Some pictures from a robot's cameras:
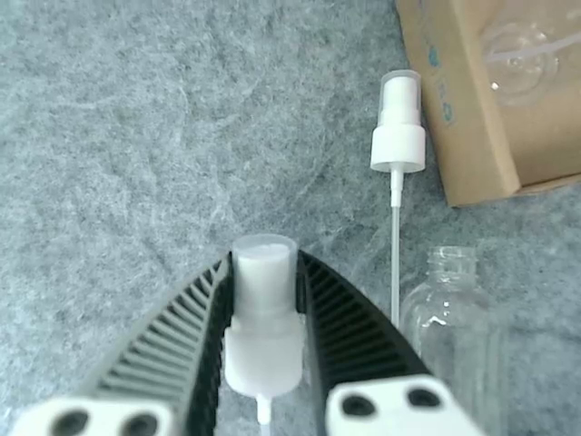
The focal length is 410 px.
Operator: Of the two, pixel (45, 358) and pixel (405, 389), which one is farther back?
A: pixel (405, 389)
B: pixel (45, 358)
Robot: B: pixel (45, 358)
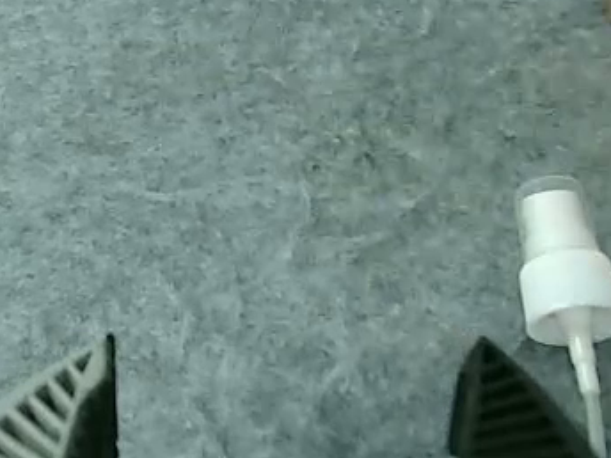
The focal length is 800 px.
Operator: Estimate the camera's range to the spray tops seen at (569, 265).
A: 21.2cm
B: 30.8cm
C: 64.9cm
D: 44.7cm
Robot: A: 21.2cm
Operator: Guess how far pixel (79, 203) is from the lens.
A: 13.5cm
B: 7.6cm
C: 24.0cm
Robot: C: 24.0cm
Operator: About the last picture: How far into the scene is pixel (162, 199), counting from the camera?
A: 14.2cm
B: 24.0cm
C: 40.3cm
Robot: B: 24.0cm
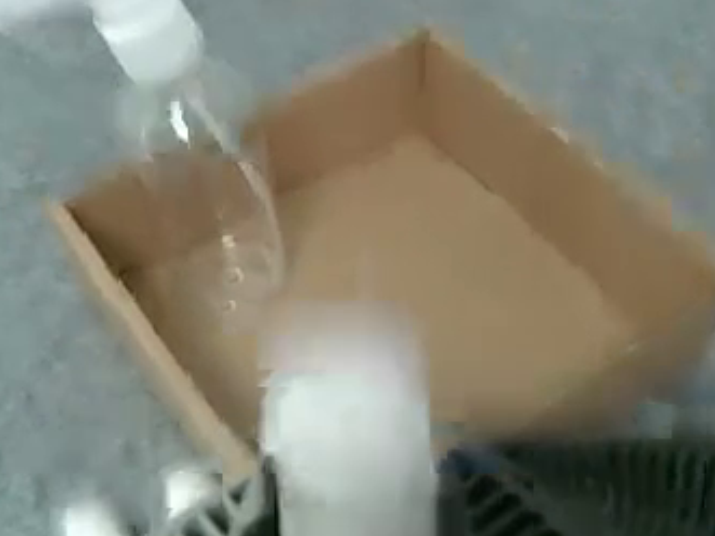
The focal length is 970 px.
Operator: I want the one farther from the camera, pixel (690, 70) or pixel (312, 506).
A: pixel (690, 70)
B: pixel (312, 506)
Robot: A: pixel (690, 70)
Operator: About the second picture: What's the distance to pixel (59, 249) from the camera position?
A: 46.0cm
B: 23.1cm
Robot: B: 23.1cm
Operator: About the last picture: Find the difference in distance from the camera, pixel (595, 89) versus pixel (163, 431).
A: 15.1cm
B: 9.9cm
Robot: B: 9.9cm
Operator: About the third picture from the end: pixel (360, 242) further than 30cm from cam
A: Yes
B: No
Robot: B: No
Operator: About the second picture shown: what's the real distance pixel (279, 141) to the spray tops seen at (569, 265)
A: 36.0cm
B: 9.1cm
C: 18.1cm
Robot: B: 9.1cm
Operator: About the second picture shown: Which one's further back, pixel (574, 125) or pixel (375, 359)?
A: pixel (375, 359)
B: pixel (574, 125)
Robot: B: pixel (574, 125)
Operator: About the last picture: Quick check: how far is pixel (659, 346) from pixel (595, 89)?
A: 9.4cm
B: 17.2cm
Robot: B: 17.2cm
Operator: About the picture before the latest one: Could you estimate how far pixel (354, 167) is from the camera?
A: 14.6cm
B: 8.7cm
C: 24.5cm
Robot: C: 24.5cm
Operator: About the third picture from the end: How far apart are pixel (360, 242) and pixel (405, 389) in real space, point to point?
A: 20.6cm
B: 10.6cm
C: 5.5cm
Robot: B: 10.6cm
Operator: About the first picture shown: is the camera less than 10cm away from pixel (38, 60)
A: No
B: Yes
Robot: A: No
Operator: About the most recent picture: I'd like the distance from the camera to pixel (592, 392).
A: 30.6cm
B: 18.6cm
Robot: A: 30.6cm
